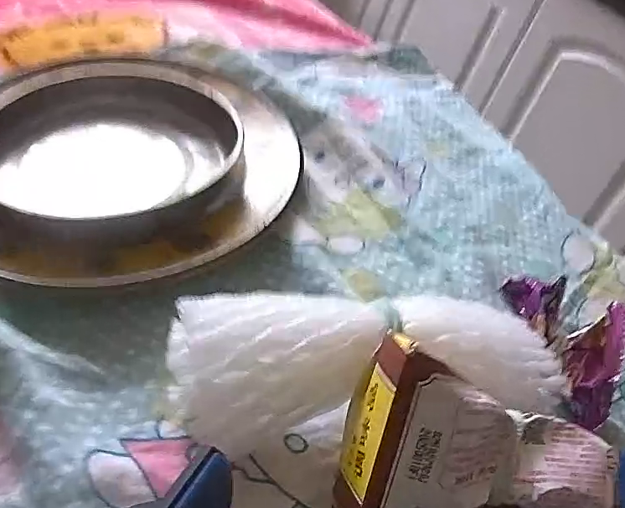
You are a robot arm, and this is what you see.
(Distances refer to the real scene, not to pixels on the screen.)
How far from the spot at (281,89) is the spot at (158,28)? Roughly is fine.
Answer: ~174 mm.
How far is the spot at (281,89) from me, looking through this camera? Roughly is fine.
Answer: ~309 mm.
how far away is the spot at (498,479) from the camera in this shot
Roughly is fine.
Answer: ~137 mm.
